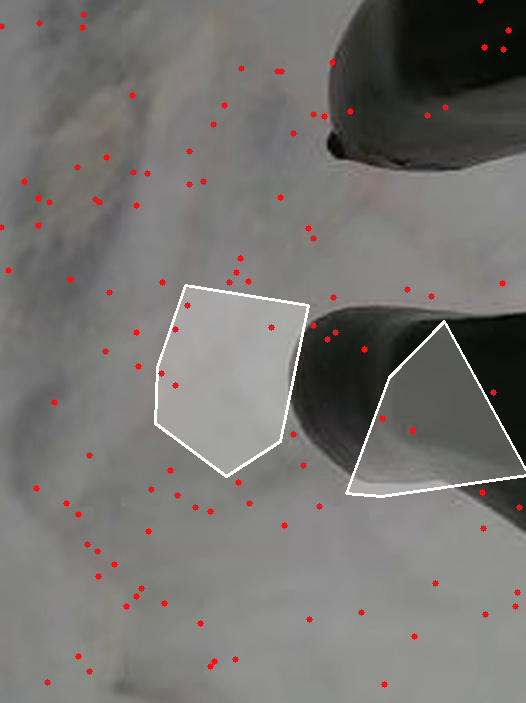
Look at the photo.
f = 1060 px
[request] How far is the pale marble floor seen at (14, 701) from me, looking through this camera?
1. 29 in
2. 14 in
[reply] 1. 29 in
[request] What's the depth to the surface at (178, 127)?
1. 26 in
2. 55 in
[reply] 1. 26 in
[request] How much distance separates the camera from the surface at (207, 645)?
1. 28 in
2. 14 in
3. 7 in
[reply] 1. 28 in
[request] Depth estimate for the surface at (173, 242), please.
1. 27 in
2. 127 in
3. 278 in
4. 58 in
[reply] 1. 27 in
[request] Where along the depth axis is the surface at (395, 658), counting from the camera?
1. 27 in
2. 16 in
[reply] 1. 27 in
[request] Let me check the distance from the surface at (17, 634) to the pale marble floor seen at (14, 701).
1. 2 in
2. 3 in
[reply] 1. 2 in
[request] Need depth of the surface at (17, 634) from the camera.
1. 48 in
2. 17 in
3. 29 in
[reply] 3. 29 in
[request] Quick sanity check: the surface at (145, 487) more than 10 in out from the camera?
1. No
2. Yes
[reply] 2. Yes
